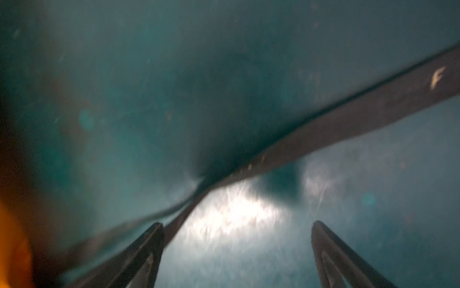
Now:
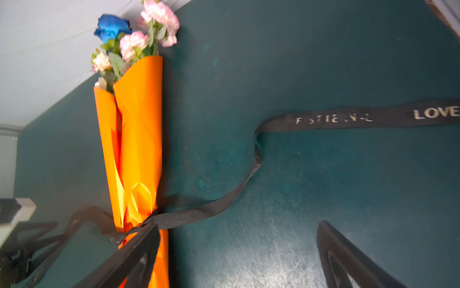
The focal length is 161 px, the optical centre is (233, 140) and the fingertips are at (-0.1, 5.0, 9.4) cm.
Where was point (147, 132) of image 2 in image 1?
out of view
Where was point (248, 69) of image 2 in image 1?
out of view
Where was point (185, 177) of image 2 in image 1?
[42, 107]
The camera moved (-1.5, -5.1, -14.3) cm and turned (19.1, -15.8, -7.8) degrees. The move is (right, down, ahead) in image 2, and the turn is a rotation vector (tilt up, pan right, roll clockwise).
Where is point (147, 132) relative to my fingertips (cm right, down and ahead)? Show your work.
Match in image 1: out of view, so can't triangulate
Depth ~ 29.3 cm
Right of the camera = (x - centre x) * depth / focal length = (147 - 233) * 29.3 / 161 = -15.7 cm
Down from the camera = (y - centre y) * depth / focal length = (132 - 140) * 29.3 / 161 = -1.5 cm
Offset = (right, down, depth) - fingertips = (-15.7, -1.5, 29.3) - (-0.1, 5.0, 9.4) = (-15.6, -6.5, 19.9) cm
Is that point where the fingertips would close? no
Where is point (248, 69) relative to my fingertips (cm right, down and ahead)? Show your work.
Match in image 1: out of view, so can't triangulate
Depth ~ 29.1 cm
Right of the camera ~ 2.7 cm
Down from the camera ~ -12.1 cm
Offset = (right, down, depth) - fingertips = (2.7, -12.1, 29.1) - (-0.1, 5.0, 9.4) = (2.8, -17.1, 19.7) cm
Is that point where the fingertips would close? no
